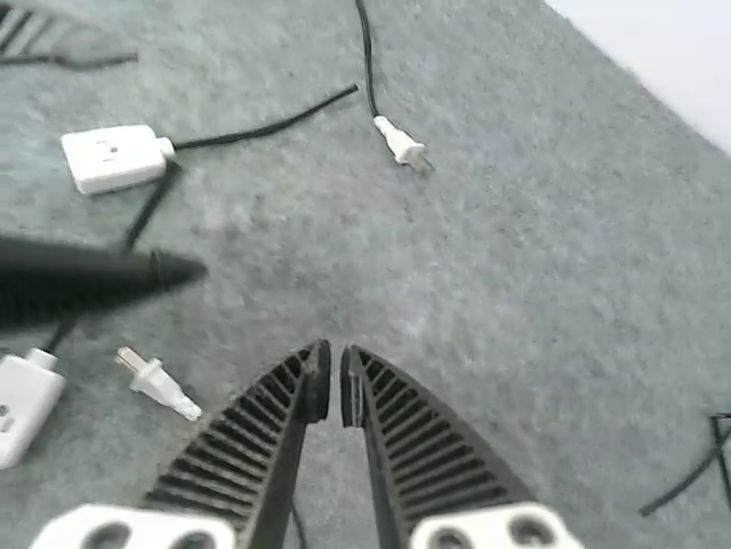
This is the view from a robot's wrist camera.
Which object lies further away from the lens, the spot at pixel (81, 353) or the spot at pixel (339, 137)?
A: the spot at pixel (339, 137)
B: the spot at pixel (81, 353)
A
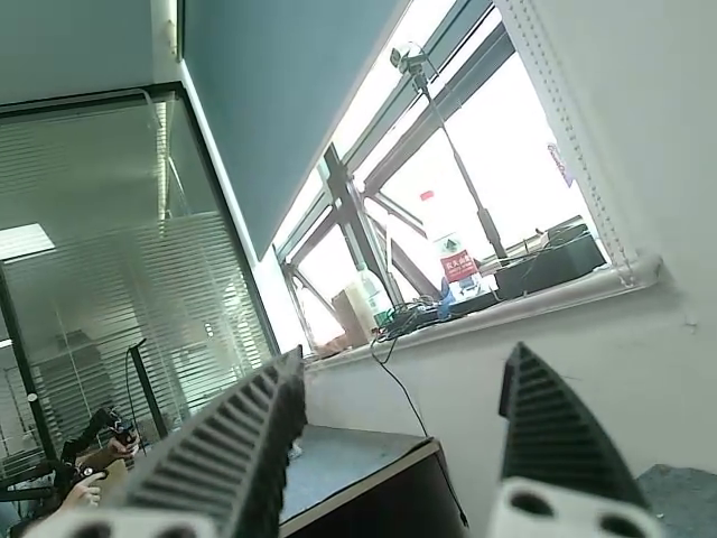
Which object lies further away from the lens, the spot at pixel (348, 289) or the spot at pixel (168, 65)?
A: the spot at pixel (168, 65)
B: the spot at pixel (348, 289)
A
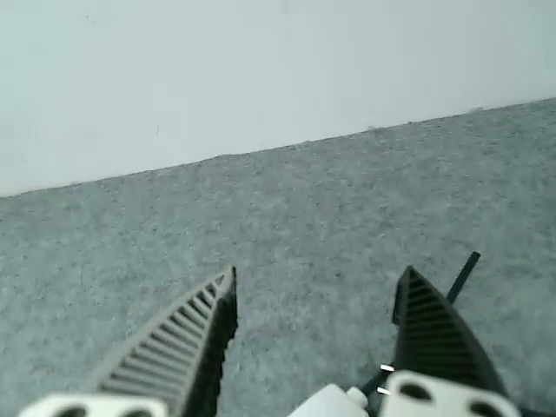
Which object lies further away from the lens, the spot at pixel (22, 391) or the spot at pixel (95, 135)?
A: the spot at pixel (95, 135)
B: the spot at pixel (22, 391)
A
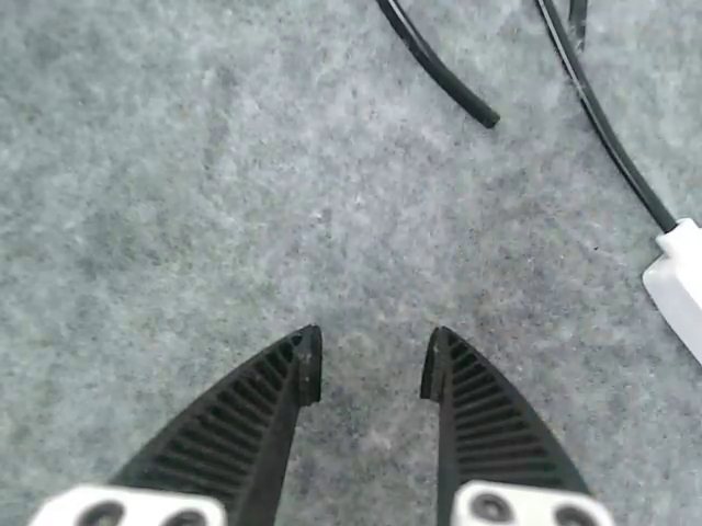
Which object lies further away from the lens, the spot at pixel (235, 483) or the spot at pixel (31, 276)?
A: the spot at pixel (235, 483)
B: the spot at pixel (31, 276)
B
